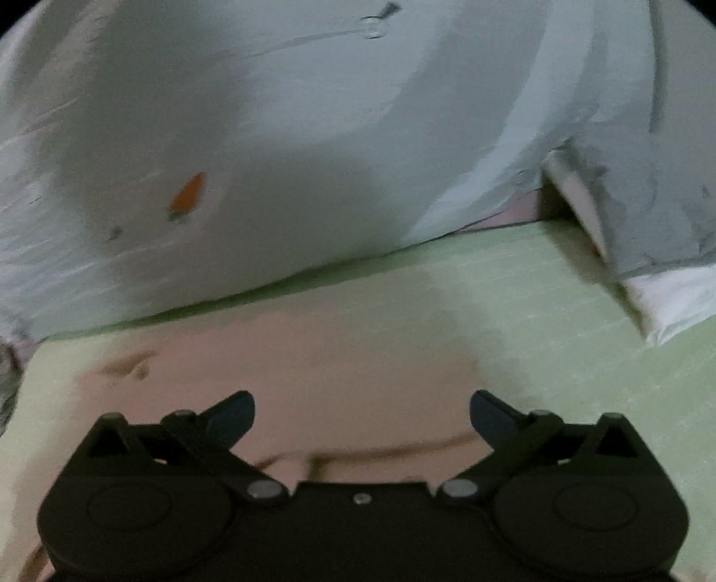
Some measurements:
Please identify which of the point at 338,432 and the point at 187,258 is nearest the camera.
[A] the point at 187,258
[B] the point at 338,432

[B] the point at 338,432

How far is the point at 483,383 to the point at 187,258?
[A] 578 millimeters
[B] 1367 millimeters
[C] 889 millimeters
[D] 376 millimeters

[D] 376 millimeters

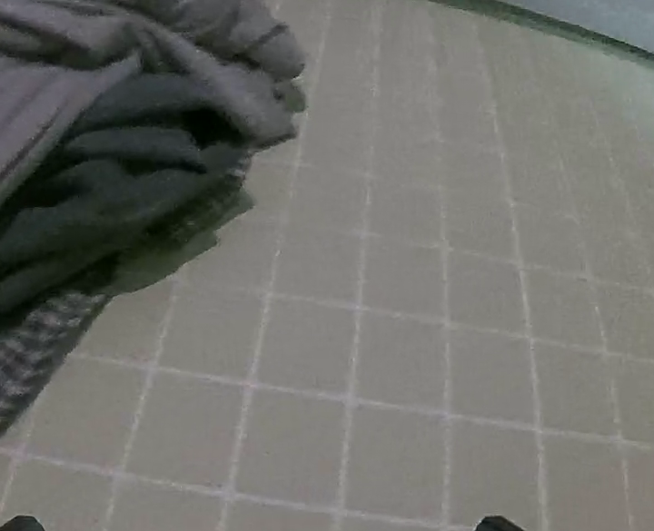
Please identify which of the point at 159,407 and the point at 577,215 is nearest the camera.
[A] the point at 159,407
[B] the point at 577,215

[A] the point at 159,407

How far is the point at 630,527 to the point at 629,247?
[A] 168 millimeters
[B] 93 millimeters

[A] 168 millimeters

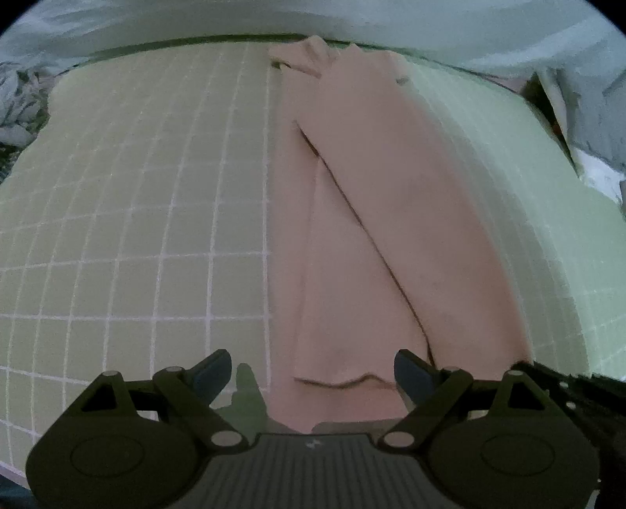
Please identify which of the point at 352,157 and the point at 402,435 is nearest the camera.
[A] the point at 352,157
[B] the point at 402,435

[B] the point at 402,435

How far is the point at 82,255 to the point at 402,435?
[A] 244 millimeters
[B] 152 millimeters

[A] 244 millimeters

